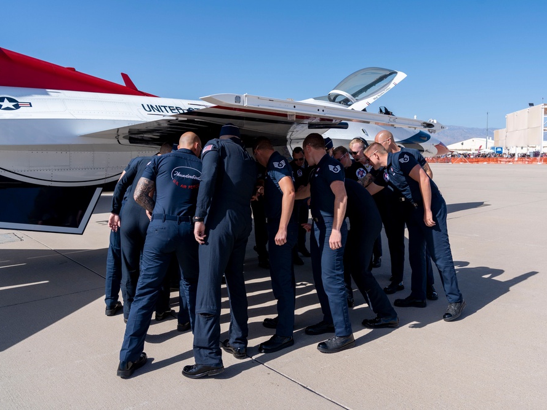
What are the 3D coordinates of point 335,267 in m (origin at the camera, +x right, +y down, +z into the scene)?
(0.50, 0.50, 3.36)

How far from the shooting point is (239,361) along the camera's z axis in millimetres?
3238

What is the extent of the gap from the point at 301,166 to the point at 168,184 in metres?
2.24

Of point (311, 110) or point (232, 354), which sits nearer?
point (232, 354)

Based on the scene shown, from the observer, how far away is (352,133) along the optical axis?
8393 millimetres

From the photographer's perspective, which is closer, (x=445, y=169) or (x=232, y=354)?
(x=232, y=354)

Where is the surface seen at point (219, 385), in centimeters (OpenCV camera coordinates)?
(-36, 122, 288)

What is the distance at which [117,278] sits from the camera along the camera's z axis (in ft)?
14.2

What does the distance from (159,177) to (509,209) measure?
10.0 m

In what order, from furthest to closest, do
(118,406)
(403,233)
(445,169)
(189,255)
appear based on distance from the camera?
1. (445,169)
2. (403,233)
3. (189,255)
4. (118,406)

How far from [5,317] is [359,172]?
413cm

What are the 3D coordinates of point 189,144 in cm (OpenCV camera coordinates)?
(-68, -49, 348)

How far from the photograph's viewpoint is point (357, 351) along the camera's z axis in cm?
332

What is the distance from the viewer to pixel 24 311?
14.2 ft

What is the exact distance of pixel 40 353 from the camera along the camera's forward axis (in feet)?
11.1

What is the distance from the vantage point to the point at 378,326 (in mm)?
3733

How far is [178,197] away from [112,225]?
4.44 ft

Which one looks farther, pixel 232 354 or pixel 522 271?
pixel 522 271

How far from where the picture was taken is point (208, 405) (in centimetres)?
262

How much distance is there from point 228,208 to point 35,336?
2155 mm

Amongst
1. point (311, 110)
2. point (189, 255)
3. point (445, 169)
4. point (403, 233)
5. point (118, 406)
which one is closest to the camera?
point (118, 406)

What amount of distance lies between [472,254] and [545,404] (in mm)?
4126

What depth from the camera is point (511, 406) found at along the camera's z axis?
250 centimetres
